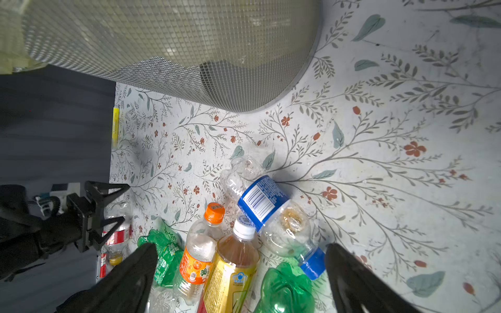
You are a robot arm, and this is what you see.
<question>How distant is the orange-capped bottle at [201, 243] from the gripper fingertips? [cm]</question>
<answer>~20.2 cm</answer>
<question>Teleop check — nudging the hand 6 cm forward, would it still be short of the blue-labelled bottle at [261, 200]? (yes/no)</question>
<answer>yes</answer>
<question>Tell me the sideways distance I'd have to cover to line up with the blue-labelled bottle at [261, 200]. [cm]</question>
<answer>right: 2.0 cm</answer>
